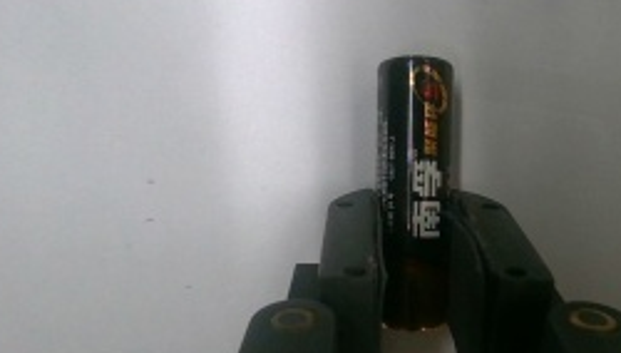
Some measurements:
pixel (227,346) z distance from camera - 111 mm
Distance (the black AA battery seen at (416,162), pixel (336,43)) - 39 mm
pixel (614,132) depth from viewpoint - 107 mm
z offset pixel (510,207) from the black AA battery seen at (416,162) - 26 mm
